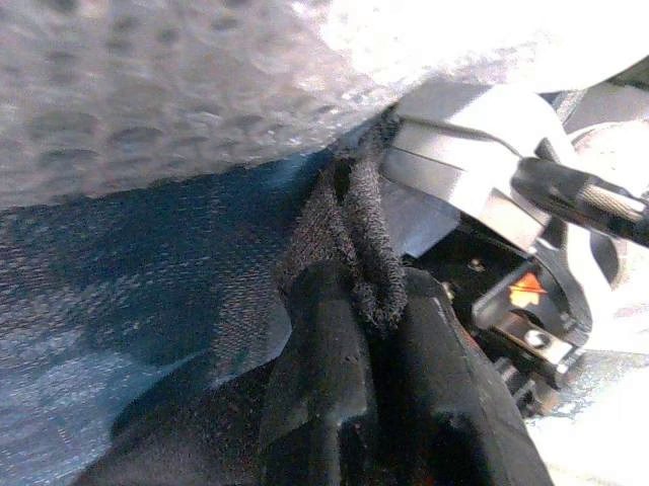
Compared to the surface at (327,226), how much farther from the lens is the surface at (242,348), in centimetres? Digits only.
11.3
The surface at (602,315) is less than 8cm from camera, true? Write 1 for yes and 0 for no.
0
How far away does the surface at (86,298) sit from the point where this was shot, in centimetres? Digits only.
11.9
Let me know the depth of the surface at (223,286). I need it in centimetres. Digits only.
15.6
